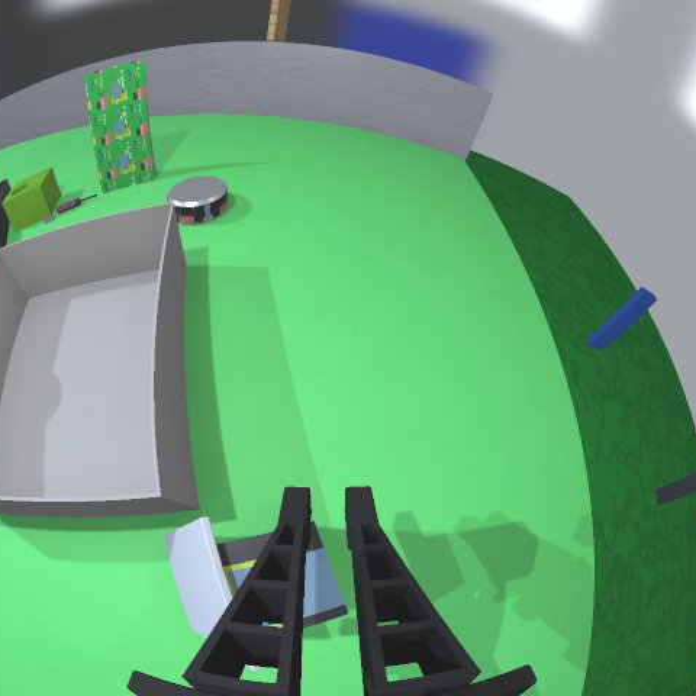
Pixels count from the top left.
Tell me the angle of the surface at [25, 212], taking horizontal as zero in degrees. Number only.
90
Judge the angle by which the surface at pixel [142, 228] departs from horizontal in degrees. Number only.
90
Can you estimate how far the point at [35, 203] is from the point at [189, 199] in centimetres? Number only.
31.4
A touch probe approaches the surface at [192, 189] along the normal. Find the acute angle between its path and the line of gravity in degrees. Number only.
0
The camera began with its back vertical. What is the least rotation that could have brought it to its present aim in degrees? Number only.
55
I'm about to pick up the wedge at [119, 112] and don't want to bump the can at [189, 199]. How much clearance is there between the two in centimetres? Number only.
10.7
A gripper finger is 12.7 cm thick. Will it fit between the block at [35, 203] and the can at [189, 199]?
Yes
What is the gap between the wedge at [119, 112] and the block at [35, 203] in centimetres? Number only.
10.1
